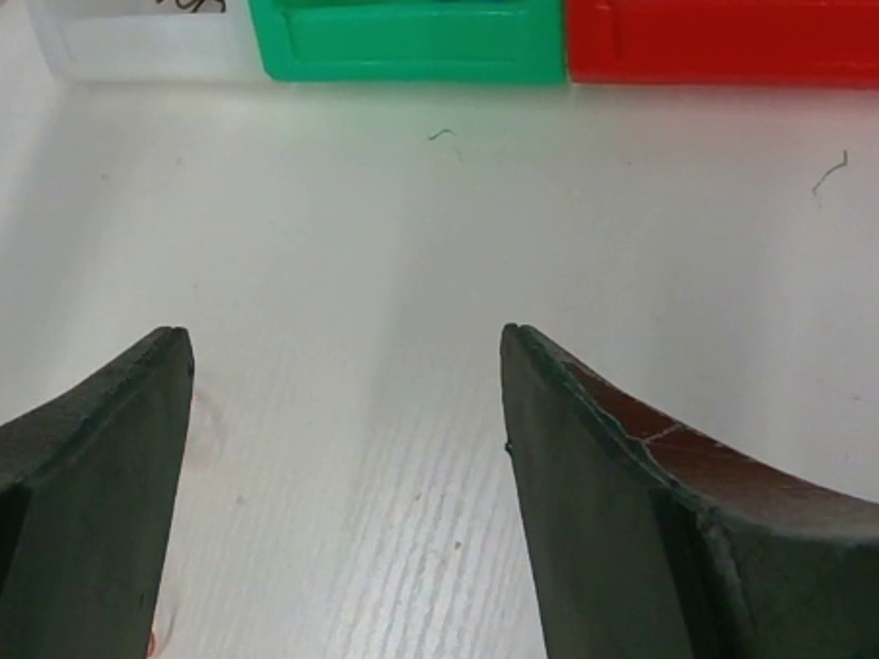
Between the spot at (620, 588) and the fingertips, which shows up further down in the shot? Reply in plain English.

In the shot, the spot at (620, 588) appears further down.

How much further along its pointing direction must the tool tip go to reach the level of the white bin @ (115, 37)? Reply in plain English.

Along where the gripper points, the separation between its tips and the white bin @ (115, 37) is 0.22 metres.

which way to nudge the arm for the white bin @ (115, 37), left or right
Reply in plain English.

To grasp the white bin @ (115, 37), the jaws have to slide left.

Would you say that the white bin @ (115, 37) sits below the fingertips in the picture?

No.

